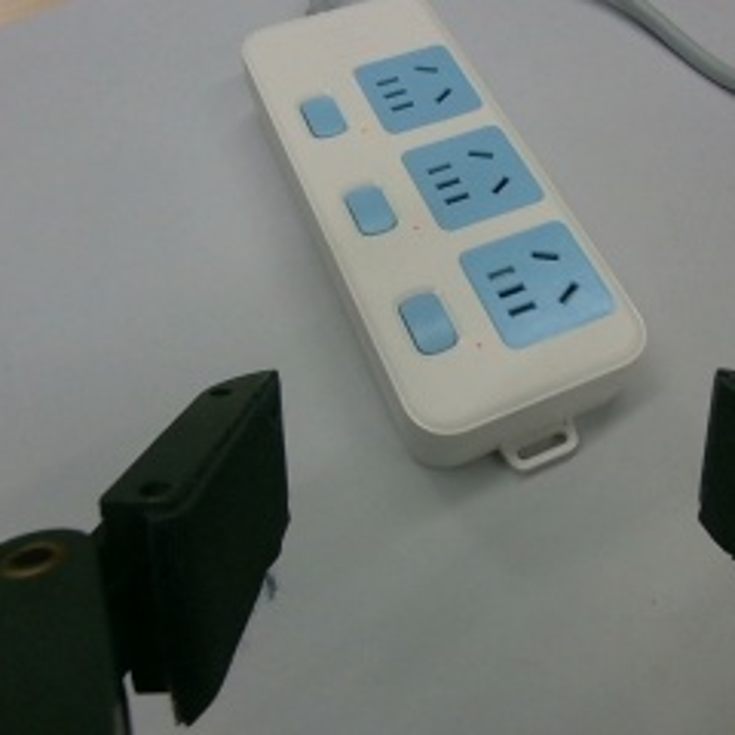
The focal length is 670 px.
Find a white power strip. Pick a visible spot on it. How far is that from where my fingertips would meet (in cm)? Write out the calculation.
Where the fingertips would meet: at (504, 406), depth ≈ 11.2 cm
White power strip: at (491, 310), depth ≈ 18.1 cm
Forward = object depth - fingertip depth = 18.1 - 11.2 = 6.9 cm
Right of the fingertips ≈ 0.3 cm
Down from the fingertips ≈ -2.2 cm
Straight-line distance = sqrt(forward^2 + right^2 + down^2) = sqrt(6.9^2 + 0.3^2 + (-2.2)^2) = 7.2 cm
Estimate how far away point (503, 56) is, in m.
0.274
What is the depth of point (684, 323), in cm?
21.6
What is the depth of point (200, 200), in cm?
23.4
